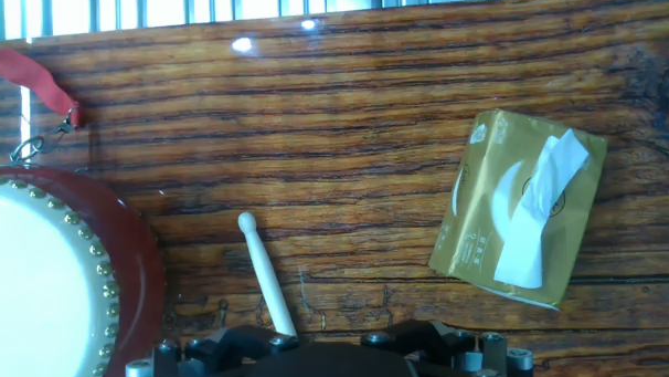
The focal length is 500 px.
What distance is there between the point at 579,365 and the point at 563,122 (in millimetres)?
207

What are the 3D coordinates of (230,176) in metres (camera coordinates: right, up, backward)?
(-0.088, 0.010, -0.423)

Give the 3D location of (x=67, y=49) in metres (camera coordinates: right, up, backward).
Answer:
(-0.223, 0.117, -0.422)

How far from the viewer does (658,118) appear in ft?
1.391

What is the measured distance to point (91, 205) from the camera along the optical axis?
0.339 metres

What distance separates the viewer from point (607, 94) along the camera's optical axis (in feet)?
1.390

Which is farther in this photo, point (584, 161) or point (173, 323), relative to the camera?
point (173, 323)

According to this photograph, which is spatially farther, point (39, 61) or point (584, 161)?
point (39, 61)

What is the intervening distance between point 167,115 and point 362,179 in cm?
17.3

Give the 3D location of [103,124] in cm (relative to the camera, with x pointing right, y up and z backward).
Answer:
(-19.4, 5.4, -42.2)

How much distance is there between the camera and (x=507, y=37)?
42.4cm

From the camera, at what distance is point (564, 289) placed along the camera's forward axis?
1.212 feet

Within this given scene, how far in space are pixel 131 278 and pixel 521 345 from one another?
31.7cm

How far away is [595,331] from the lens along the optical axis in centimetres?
42.5

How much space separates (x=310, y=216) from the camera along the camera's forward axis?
0.424 meters

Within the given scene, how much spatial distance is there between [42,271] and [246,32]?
0.786 feet

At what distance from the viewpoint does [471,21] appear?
16.70 inches

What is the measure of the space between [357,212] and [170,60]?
20.3 centimetres

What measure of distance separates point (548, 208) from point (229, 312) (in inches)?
10.51

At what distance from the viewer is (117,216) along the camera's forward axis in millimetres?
359
